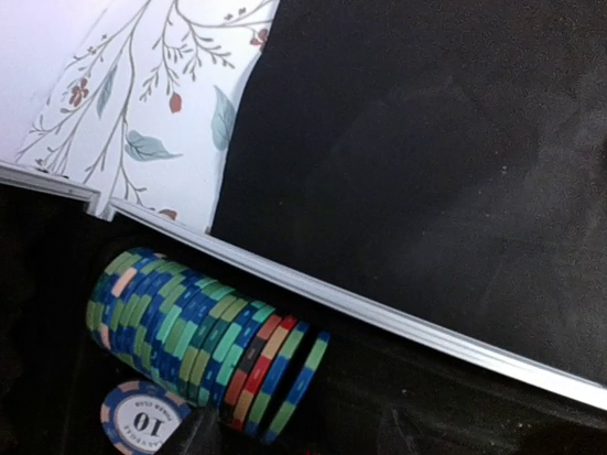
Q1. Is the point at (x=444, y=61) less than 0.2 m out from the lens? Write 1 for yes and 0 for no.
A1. 1

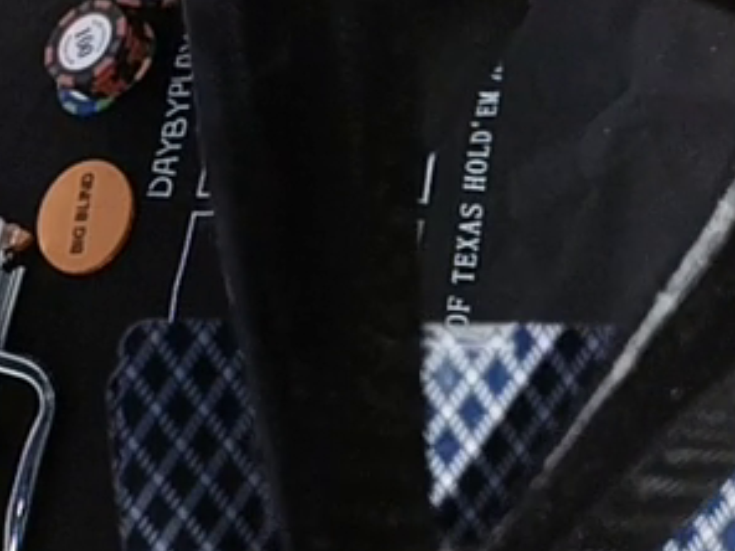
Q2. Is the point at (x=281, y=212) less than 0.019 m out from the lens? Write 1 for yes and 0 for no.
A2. 0

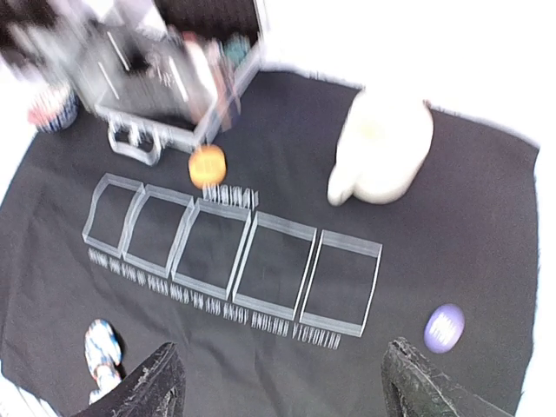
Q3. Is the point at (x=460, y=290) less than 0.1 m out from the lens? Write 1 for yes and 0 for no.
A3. 0

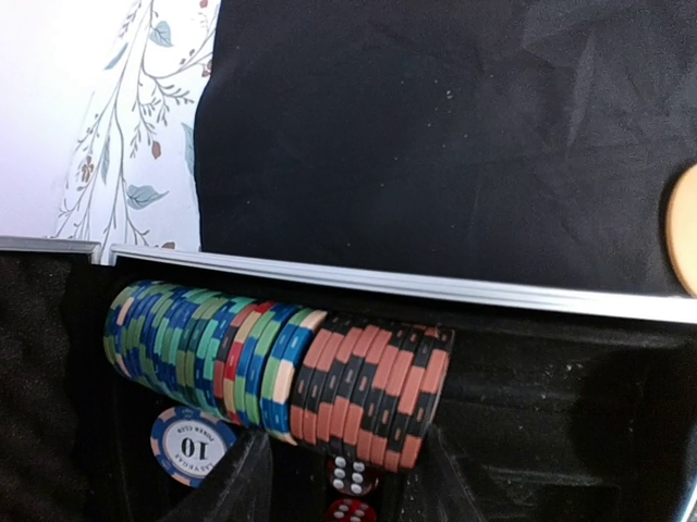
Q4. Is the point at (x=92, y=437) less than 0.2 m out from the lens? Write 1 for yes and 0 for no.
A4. 1

